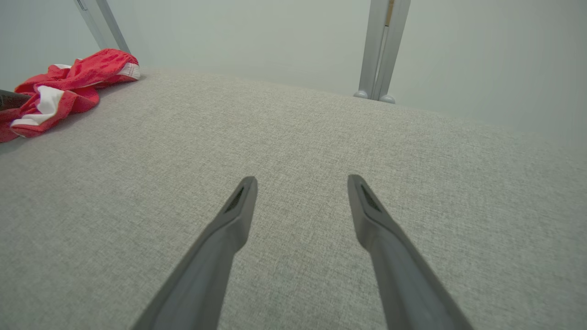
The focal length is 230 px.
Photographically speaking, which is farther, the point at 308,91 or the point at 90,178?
the point at 308,91

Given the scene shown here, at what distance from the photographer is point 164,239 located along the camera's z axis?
15.9cm

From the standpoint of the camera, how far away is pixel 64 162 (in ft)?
0.75

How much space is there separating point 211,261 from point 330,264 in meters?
0.10

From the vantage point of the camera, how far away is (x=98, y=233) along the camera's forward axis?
0.544ft

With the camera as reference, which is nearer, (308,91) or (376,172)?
(376,172)

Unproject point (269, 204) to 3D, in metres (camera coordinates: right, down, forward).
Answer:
(-0.018, 0.031, 0.175)

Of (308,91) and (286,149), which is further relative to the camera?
(308,91)

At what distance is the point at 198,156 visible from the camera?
8.68 inches

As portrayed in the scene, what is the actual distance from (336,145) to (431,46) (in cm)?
41.3

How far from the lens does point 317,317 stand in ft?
0.40

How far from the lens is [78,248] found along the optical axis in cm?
15.9

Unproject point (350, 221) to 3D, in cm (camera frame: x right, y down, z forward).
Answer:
(4.1, 4.1, 16.1)

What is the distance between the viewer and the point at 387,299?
0.07m

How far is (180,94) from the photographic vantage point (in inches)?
12.91

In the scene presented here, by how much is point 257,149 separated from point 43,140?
0.28m

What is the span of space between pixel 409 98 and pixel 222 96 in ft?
1.50
